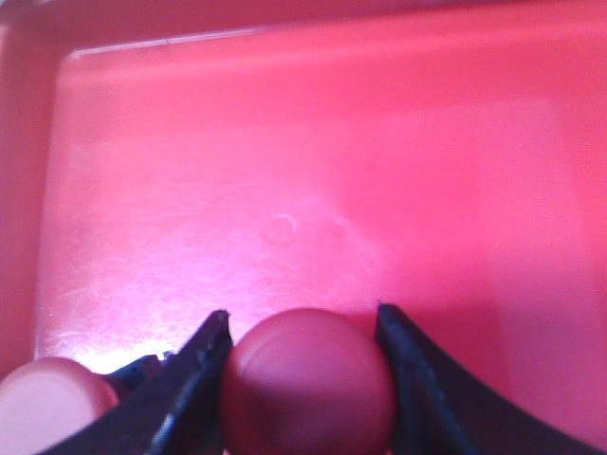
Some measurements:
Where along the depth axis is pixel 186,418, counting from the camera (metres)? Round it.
Depth: 0.07 m.
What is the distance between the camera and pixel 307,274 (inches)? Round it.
I'd estimate 8 in.
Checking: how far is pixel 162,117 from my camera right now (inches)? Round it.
It's 9 in away.
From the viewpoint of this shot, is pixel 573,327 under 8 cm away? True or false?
false
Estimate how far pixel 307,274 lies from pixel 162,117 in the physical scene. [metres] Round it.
Estimated: 0.10 m.
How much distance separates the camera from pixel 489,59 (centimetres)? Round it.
Looks like 21 cm.
